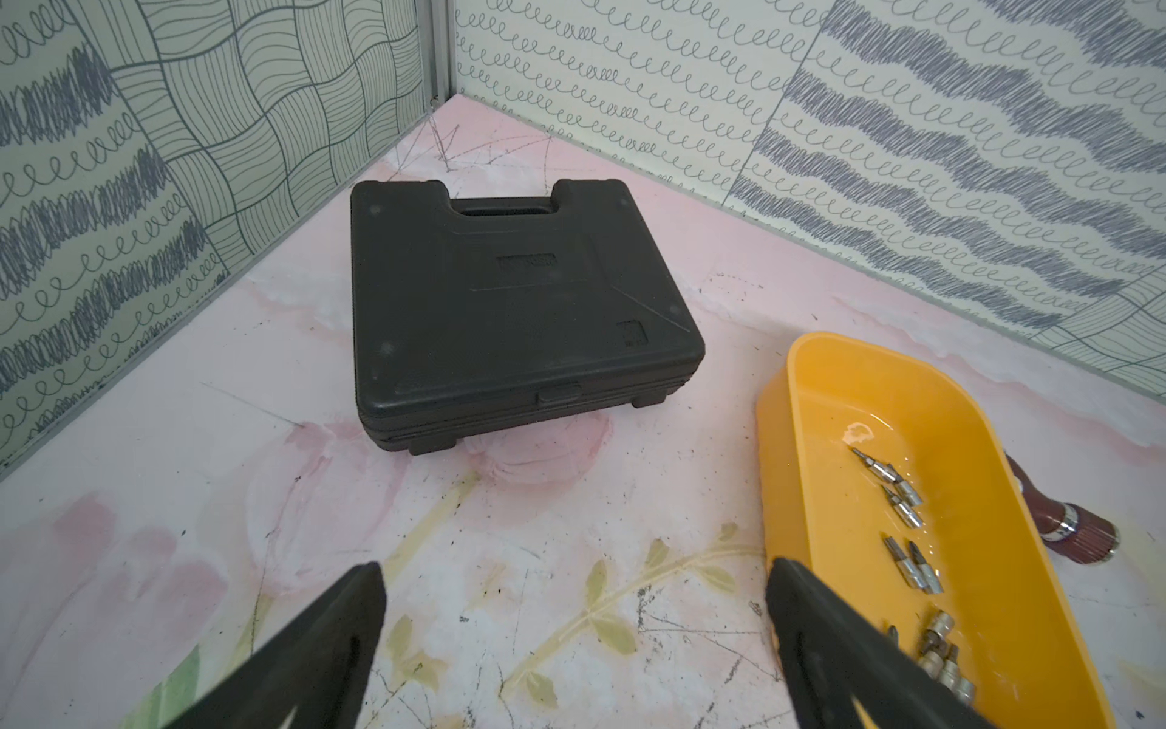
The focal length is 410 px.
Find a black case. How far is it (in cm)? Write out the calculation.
Location: (520, 312)
Edge pixels: (354, 319), (687, 310)
Size in pixels = √((687 − 354)² + (319 − 310)²) = 333 px
Actual size ≈ 22.2 cm
Depth = focal length × actual size ÷ size in pixels = 410 × 22.2 ÷ 333 = 27.3 cm
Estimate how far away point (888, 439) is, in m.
0.35
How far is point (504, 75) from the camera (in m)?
0.51
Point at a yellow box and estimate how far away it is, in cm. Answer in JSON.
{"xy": [848, 390], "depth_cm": 35.4}
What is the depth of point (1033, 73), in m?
0.35
